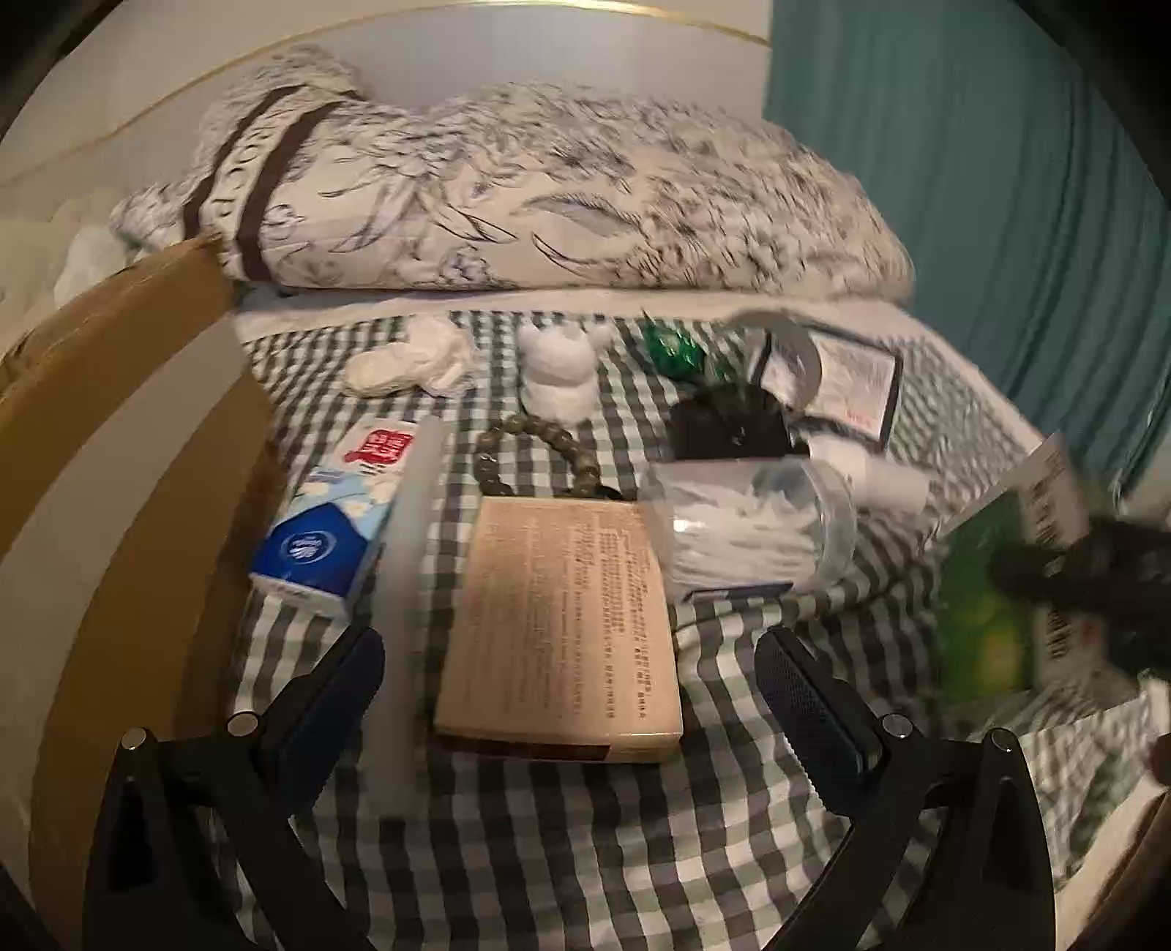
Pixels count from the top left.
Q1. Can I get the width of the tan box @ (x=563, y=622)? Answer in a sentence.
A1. In reality, the tan box @ (x=563, y=622) is 73mm wide.

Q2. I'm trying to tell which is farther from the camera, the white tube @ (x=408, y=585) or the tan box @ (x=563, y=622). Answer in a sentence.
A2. Out of the white tube @ (x=408, y=585) and the tan box @ (x=563, y=622), the one further from the camera is the white tube.

